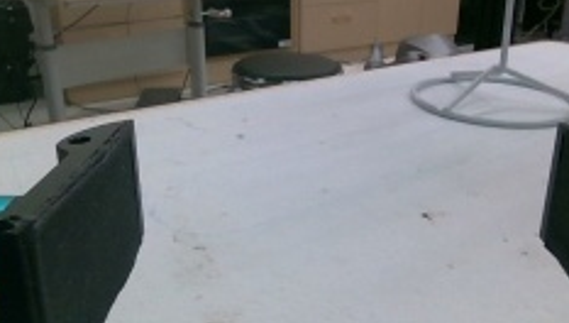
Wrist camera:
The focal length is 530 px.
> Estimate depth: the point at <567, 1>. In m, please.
3.197 meters
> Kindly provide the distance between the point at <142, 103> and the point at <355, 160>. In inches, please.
85.9 inches
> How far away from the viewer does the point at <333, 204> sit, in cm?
28.6 centimeters
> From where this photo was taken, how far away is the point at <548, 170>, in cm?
32.5 centimeters
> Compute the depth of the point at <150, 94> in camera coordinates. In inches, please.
98.9 inches
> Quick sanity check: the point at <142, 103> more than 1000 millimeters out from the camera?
yes
